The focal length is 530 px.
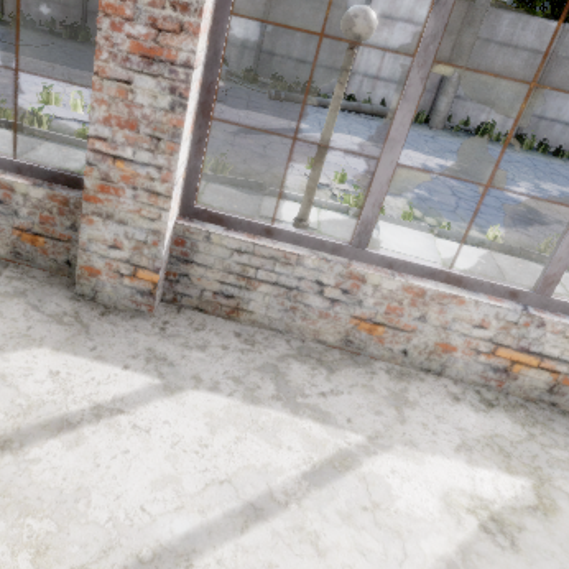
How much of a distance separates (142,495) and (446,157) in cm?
1304

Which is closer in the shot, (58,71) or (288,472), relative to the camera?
(288,472)

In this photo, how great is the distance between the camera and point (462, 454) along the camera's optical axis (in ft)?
11.7

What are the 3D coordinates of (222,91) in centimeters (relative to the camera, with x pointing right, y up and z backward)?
(-180, 561, -1441)

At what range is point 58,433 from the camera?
2880 mm

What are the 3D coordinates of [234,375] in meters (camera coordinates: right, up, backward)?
(-0.35, -0.57, -3.59)

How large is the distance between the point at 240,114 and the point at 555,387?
35.0 ft

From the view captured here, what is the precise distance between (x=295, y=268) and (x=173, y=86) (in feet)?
4.99

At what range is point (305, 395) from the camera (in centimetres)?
362

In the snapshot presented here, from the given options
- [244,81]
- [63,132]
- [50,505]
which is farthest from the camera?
[244,81]

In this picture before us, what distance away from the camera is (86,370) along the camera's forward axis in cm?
327

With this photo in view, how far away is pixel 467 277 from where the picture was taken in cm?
383

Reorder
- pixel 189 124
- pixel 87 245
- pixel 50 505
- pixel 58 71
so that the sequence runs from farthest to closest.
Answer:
pixel 58 71 > pixel 87 245 > pixel 189 124 > pixel 50 505

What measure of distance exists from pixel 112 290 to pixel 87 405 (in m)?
0.93

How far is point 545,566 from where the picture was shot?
3096 mm

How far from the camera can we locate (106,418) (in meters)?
3.04

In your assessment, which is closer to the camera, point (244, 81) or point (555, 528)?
point (555, 528)

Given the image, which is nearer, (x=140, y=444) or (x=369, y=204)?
(x=140, y=444)

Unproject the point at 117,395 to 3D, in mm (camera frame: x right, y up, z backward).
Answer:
(-1008, -639, -3191)

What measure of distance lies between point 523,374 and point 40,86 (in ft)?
37.6

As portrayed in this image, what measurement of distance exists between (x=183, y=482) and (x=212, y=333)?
121cm

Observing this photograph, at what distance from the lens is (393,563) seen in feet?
9.38

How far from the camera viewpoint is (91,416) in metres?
3.02
